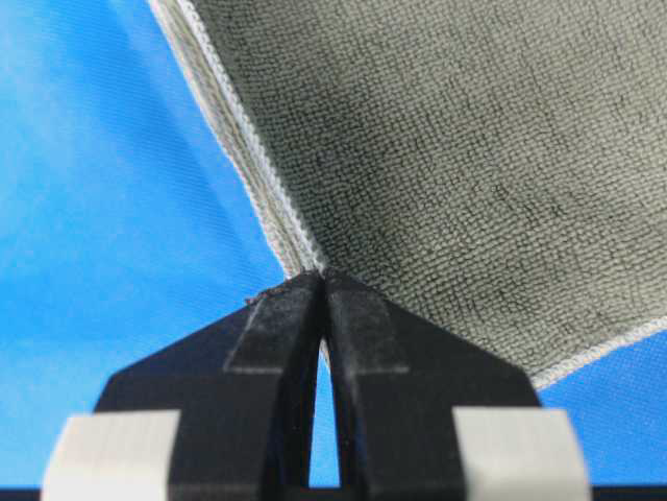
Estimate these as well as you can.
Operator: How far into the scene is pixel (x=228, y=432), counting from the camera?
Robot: It's 7.8 centimeters away.
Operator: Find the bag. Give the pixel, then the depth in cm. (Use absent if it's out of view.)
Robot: absent
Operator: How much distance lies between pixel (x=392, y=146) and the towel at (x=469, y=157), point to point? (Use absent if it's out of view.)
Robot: About 2.3 centimeters apart.
